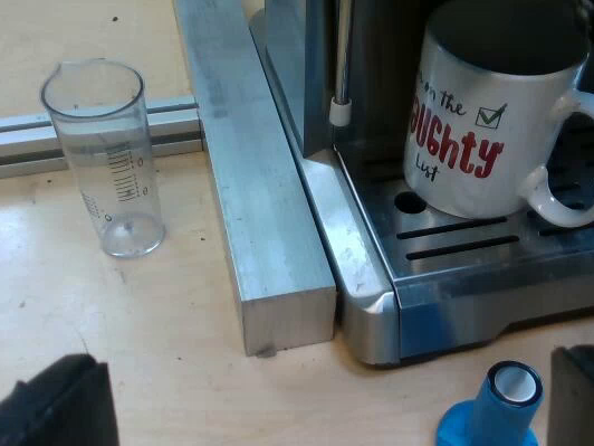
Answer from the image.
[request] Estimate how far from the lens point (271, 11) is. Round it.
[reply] About 49 cm from the camera.
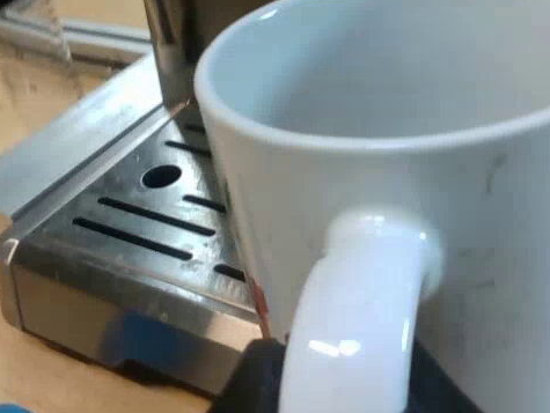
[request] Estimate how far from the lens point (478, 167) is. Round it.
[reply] About 10 cm from the camera.
